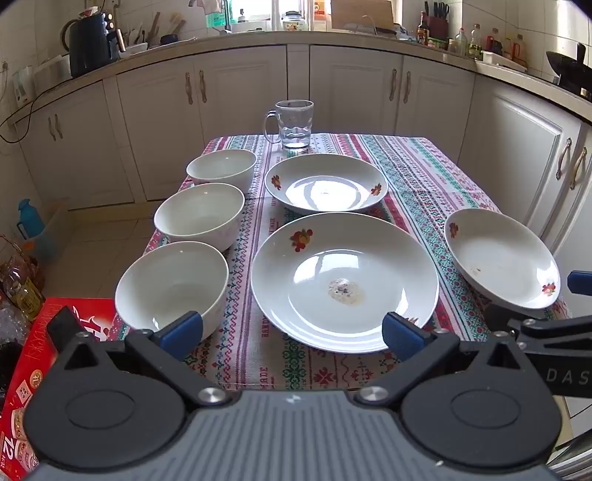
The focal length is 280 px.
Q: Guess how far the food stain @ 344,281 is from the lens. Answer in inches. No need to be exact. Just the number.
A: 11
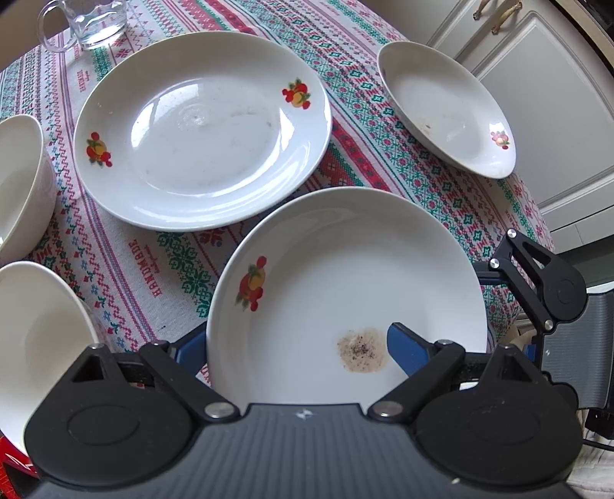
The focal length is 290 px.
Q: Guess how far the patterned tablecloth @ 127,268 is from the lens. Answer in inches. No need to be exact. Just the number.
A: 6
